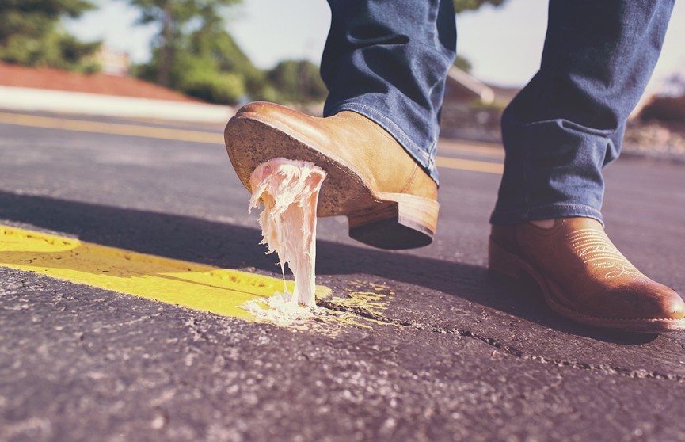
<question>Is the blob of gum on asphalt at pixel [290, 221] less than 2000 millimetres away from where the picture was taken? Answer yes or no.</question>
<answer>yes</answer>
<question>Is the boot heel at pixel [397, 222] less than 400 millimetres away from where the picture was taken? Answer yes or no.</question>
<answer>no</answer>
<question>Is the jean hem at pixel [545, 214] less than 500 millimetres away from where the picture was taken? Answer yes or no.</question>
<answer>no</answer>
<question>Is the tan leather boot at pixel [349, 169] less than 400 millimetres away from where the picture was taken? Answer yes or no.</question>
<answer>no</answer>
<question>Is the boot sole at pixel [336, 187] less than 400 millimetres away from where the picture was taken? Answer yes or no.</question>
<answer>no</answer>
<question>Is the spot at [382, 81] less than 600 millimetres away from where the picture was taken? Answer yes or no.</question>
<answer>no</answer>
